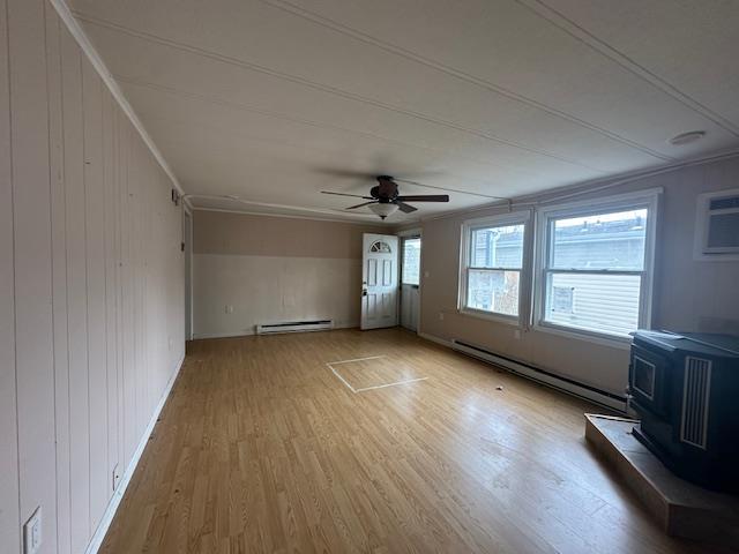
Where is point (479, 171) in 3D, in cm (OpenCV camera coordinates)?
(108, -104, 291)

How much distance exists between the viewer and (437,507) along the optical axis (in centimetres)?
172

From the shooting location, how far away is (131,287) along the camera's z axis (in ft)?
6.34

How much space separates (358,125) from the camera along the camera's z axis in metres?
1.99

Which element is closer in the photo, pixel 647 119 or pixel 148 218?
pixel 647 119

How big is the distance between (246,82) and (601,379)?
3977 millimetres

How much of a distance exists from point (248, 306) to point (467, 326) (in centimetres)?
395

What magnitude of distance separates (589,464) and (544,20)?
269 cm

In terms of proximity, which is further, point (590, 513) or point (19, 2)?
point (590, 513)

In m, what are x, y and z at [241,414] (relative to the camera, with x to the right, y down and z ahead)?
(-1.16, 1.26, 2.71)

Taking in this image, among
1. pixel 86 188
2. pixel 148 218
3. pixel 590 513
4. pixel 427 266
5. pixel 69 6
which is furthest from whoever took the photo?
pixel 427 266

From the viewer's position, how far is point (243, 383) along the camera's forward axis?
340 cm

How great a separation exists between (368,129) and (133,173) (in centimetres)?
159

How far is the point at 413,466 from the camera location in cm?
206

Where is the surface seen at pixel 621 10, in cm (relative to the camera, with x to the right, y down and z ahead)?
(91, -96, 107)

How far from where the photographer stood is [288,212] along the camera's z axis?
562 cm

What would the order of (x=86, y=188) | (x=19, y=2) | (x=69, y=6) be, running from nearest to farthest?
(x=19, y=2)
(x=69, y=6)
(x=86, y=188)

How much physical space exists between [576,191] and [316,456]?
368cm

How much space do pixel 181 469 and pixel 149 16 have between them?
2.46 metres

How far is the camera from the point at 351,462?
210cm

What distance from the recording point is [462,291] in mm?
4898

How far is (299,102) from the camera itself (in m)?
1.73

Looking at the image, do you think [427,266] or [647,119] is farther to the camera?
[427,266]
